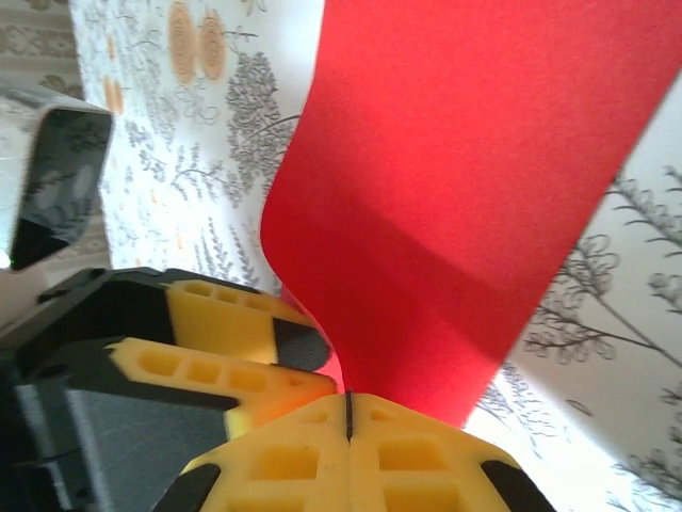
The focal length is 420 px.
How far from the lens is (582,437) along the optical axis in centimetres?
8.7

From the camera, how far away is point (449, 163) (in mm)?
100

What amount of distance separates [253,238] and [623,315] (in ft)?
0.507

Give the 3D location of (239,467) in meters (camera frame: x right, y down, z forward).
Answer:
(-0.016, 0.032, 0.062)

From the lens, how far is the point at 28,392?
0.093 meters

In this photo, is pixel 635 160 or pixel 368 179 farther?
pixel 368 179

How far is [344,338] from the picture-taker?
0.480 feet

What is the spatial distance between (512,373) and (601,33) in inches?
2.81

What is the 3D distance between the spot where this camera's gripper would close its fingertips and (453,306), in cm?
3.8

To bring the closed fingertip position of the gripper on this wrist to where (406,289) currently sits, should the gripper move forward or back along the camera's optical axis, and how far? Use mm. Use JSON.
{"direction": "forward", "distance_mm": 27}

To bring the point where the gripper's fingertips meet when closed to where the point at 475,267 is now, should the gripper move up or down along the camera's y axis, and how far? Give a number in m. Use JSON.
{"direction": "up", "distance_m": 0.033}

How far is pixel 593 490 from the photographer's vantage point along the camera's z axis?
3.44 inches

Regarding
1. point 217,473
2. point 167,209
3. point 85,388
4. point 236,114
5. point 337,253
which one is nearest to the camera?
point 217,473

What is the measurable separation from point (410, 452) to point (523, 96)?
0.071 metres

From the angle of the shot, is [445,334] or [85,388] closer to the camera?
[85,388]

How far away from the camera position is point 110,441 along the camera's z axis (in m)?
0.094

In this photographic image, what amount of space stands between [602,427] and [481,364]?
29 millimetres

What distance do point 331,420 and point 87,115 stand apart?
106mm

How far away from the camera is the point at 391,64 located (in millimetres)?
108

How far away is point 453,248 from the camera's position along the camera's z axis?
10.4cm

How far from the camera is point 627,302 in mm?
75

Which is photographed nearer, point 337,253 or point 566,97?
point 566,97

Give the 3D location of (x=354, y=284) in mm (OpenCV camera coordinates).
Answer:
(3, 9, 138)

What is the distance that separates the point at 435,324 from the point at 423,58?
0.068 meters

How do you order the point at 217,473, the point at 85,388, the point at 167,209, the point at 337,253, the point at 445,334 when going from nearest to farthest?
the point at 217,473 → the point at 85,388 → the point at 445,334 → the point at 337,253 → the point at 167,209

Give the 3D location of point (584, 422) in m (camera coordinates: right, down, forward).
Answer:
(0.050, 0.035, 0.086)

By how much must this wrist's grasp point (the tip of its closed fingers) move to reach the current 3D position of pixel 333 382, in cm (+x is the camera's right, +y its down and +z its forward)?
(-0.5, 0.2, 3.1)
